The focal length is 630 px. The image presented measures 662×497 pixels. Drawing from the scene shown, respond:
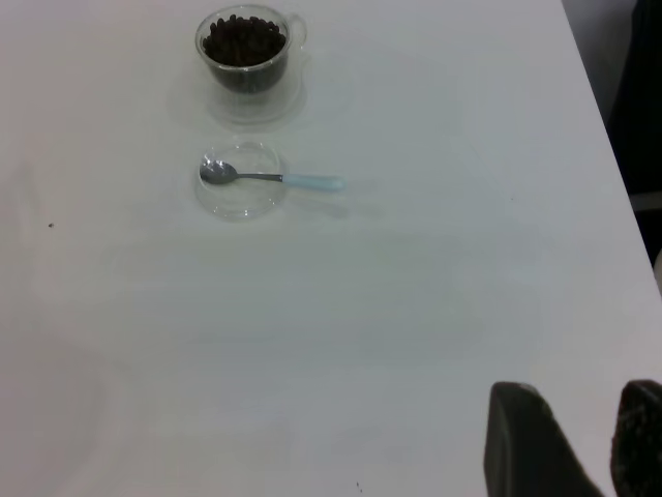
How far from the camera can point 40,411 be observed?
1.566 feet

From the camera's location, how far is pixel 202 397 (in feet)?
1.570

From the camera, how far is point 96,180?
1.931ft

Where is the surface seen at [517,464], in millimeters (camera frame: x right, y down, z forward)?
(28, 31, 93)

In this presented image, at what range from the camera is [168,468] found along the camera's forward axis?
453 mm

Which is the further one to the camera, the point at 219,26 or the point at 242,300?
the point at 219,26

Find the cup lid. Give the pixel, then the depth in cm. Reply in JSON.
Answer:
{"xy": [240, 202], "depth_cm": 57.1}

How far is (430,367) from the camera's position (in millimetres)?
485

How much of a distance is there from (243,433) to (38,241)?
25.5 centimetres

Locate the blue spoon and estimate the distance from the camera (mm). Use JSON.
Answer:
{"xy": [273, 178], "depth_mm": 582}

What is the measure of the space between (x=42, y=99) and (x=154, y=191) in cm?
17.5

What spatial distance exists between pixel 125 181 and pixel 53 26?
24.6 cm

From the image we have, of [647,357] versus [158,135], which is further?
[158,135]

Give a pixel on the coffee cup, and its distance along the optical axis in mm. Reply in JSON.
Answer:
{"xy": [244, 52], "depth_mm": 587}

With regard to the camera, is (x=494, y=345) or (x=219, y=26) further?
(x=219, y=26)

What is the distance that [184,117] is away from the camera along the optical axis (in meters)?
0.626

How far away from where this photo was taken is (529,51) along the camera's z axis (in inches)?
25.85

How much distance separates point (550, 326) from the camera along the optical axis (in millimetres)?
499

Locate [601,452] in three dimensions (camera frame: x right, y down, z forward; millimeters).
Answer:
(195, 141, 449)

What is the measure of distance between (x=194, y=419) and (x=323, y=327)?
12.0 cm
